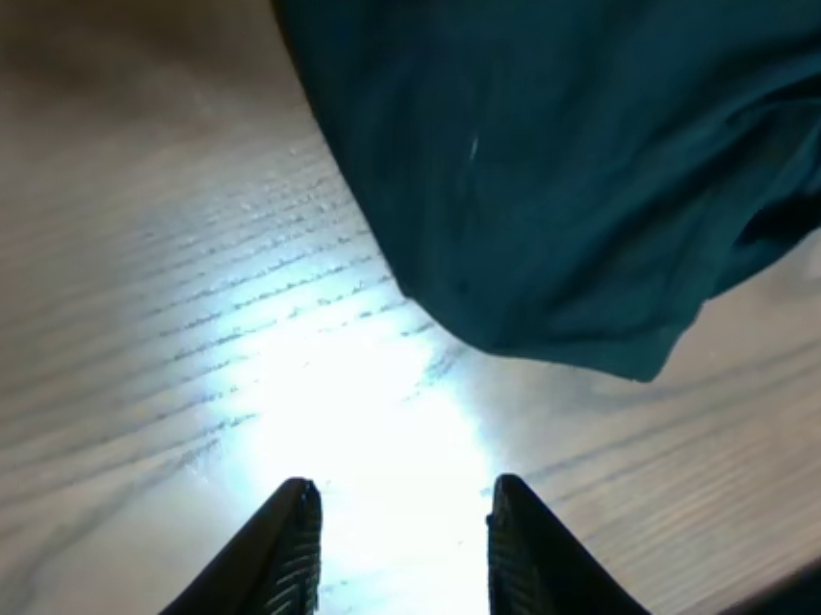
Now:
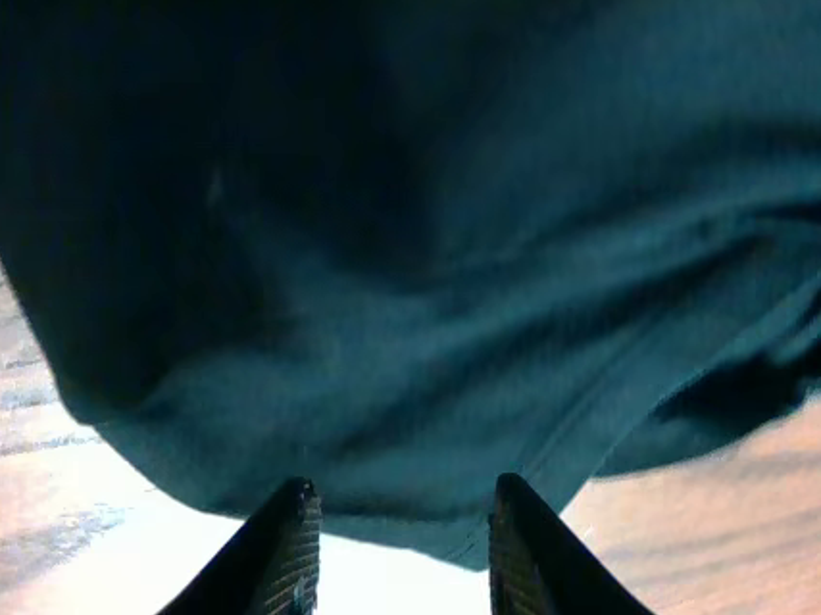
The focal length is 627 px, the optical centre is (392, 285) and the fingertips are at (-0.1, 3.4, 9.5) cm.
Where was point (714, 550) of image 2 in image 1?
[801, 358]
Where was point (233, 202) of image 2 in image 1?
[480, 160]
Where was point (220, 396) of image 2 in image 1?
[483, 282]
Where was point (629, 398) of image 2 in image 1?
[720, 234]
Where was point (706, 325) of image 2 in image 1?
[754, 177]
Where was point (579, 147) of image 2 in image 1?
[649, 91]
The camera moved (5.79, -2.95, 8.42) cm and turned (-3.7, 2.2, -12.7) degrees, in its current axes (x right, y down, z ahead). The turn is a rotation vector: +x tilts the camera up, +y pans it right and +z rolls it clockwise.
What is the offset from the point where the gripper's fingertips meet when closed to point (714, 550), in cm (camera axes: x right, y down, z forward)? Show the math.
Same point in image 1: (801, 358)
Lens distortion: small
Corrected for the turn = (801, 358) rotated by (3.7, -2.2, 12.7) degrees = (743, 399)
Parallax in y = 399 − 550 = -151 px
Pixels from centre = 399 − 285 = 114 px
Depth = (focal length × move down − pixels from centre × move ahead) / parallax = (627 × (-2.95) − 114 × 8.42) / (-151) = (-1849.65 − 959.88) / (-151) = -2809.53 / (-151) = 18.6 cm
Right of the camera ≈ 9.7 cm
Down from the camera ≈ 8.0 cm
Offset = (right, down, depth) − fingertips = (9.7, 8.0, 18.6) − (-0.1, 3.4, 9.5) = (9.8, 4.6, 9.1) cm
Would the fingertips close on that exact spot? no
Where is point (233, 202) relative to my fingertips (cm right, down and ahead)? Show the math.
Same point in image 1: (480, 160)
Lens distortion: small
Corrected for the turn = (480, 160) rotated by (3.7, -2.2, 12.7) degrees = (487, 139)
Parallax in x = 487 − 233 = 254 px
Pixels from centre = 487 − 392 = 95 px
Depth = (focal length × move right − pixels from centre × move ahead) / parallax = (627 × 5.79 − 95 × 8.42) / 254 = (3630.33 − 799.9) / 254 = 2830.43 / 254 = 11.1 cm
Right of the camera = (x − centre x) × depth / focal length = (233 − 392) × 11.1 / 627 = -2.8 cm
Down from the camera = (y − centre y) × depth / focal length = (202 − 285) × 11.1 / 627 = -1.5 cm
Offset = (right, down, depth) − fingertips = (-2.8, -1.5, 11.1) − (-0.1, 3.4, 9.5) = (-2.7, -4.9, 1.6) cm
Would the fingertips close on that exact spot? no
